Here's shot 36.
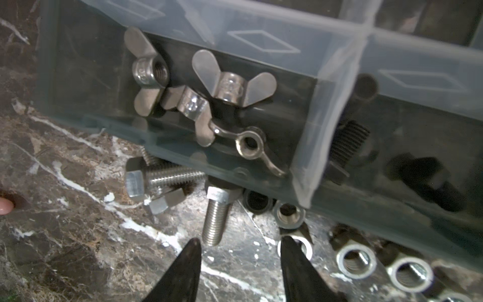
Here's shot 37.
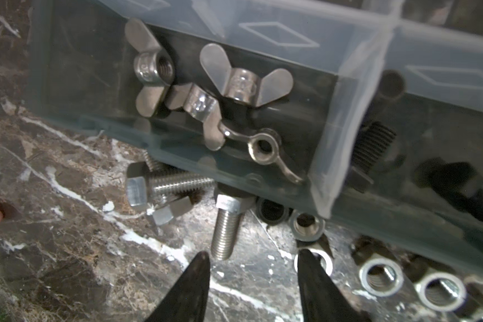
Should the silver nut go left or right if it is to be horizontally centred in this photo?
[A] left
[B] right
A
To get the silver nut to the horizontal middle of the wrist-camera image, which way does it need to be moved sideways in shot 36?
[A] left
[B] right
A
